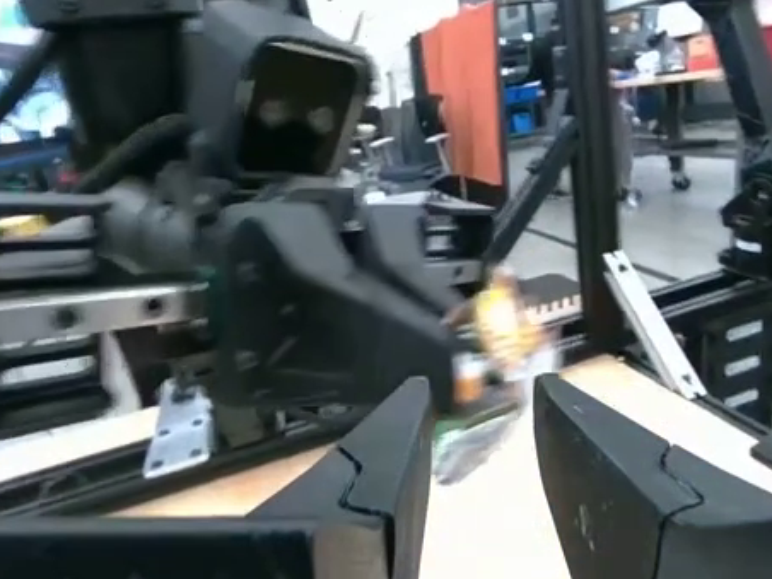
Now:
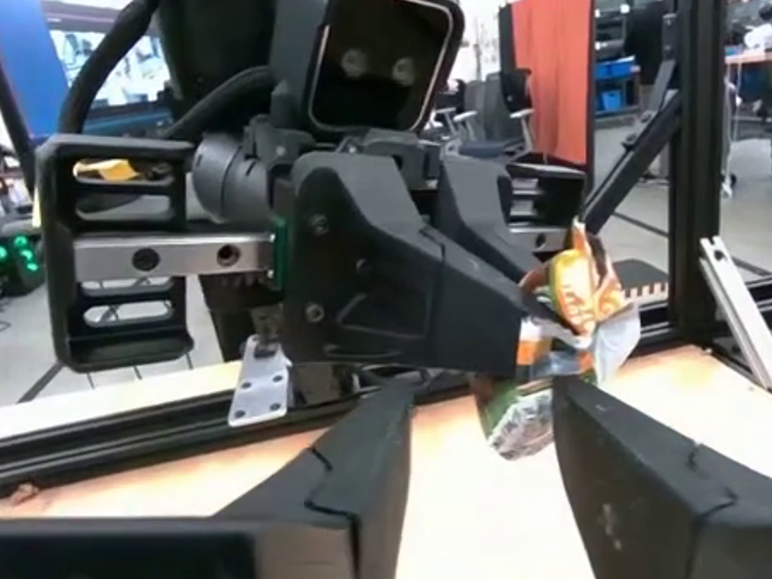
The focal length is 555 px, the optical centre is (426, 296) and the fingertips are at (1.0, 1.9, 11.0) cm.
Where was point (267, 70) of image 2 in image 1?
[180, 118]
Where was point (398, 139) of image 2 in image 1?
[319, 184]
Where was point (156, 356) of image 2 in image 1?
[76, 416]
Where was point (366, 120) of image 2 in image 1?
[284, 165]
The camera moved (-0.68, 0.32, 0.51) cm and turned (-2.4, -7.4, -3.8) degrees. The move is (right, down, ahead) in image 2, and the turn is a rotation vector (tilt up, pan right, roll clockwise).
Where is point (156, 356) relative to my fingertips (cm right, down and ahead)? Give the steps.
Match in image 1: (76, 416)
Lens distortion: too large to triangulate
Depth ≈ 15.0 cm
Right of the camera = (x - centre x) * depth / focal length = (156 - 426) * 15.0 / 555 = -7.3 cm
Down from the camera = (y - centre y) * depth / focal length = (356 - 296) * 15.0 / 555 = 1.6 cm
Offset = (right, down, depth) - fingertips = (-7.3, 1.6, 15.0) - (1.0, 1.9, 11.0) = (-8.3, -0.3, 4.0) cm
Between the fingers? no
